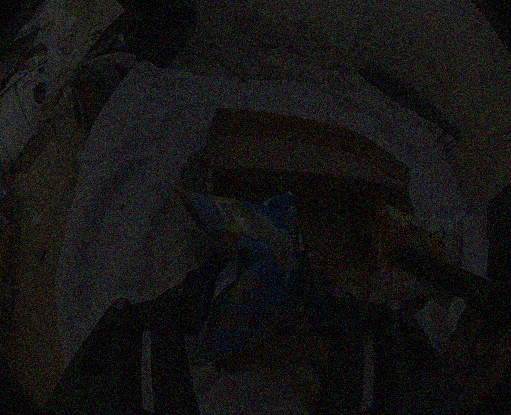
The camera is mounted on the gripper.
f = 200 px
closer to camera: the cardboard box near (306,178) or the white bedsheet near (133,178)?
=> cardboard box
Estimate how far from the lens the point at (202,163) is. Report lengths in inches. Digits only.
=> 11.2
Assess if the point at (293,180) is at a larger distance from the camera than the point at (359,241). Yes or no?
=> No
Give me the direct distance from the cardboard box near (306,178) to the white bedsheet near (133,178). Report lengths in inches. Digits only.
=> 11.0
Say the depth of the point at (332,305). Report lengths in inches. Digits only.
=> 2.7
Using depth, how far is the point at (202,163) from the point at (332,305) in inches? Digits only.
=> 10.4
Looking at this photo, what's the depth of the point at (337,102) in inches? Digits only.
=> 25.2
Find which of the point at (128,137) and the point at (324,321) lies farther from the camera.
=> point at (128,137)
